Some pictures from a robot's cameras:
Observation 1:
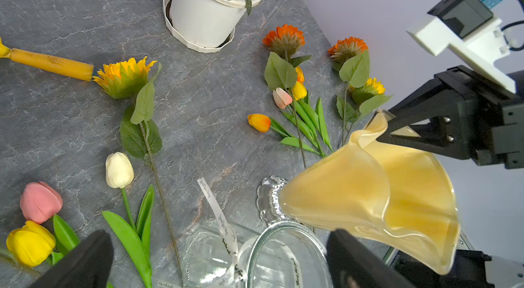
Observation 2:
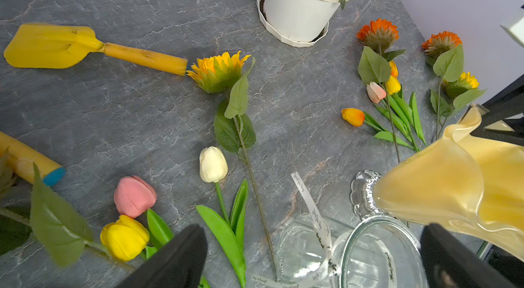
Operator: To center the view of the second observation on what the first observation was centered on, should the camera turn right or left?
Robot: right
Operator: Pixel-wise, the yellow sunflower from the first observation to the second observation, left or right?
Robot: right
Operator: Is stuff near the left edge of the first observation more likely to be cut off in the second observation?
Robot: no
